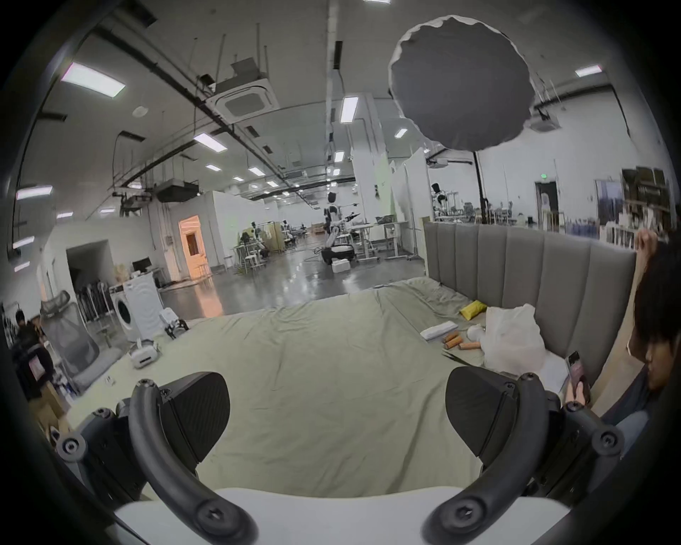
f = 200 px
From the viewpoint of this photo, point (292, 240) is 6.905 m away.
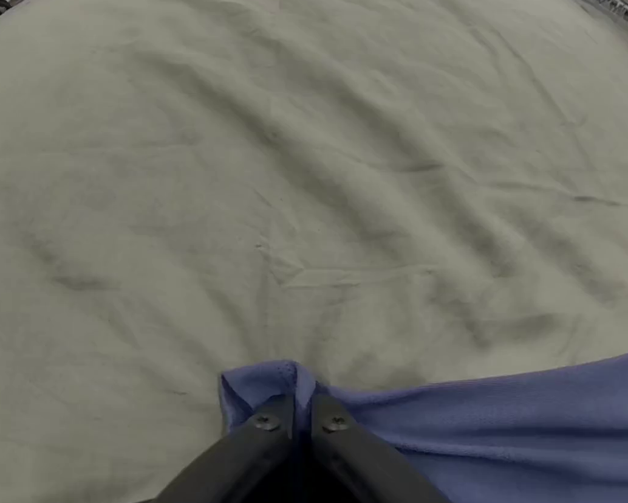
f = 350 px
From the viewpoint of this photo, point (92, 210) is 0.147 m away.
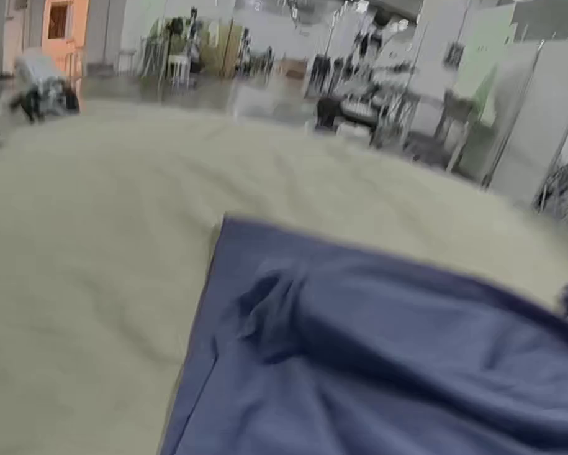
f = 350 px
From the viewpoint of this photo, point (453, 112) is 3.589 m away.
